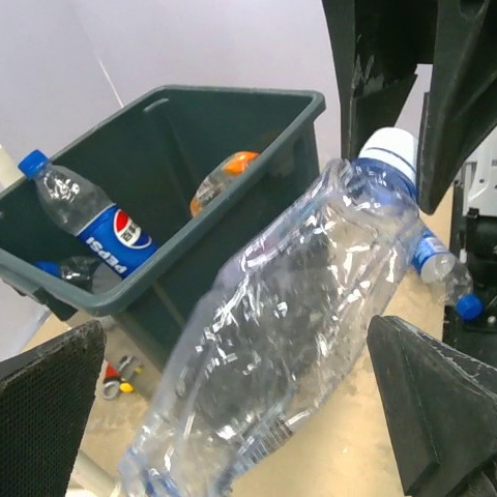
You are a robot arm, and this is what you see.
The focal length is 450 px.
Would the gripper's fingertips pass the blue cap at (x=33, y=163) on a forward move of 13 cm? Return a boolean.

False

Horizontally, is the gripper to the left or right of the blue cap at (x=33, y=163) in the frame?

Right

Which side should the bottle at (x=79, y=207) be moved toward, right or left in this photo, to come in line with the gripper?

Right

